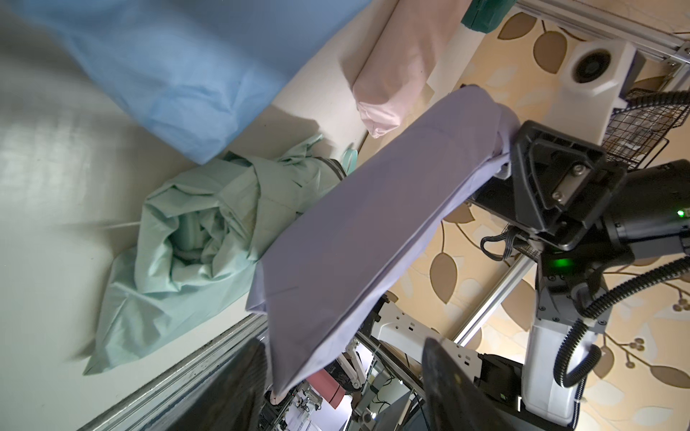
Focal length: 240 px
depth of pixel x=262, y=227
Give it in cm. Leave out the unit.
11.3

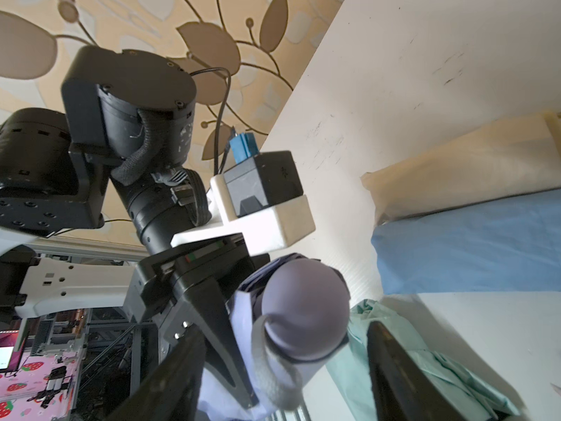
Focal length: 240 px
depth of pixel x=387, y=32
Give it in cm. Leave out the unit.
37.7

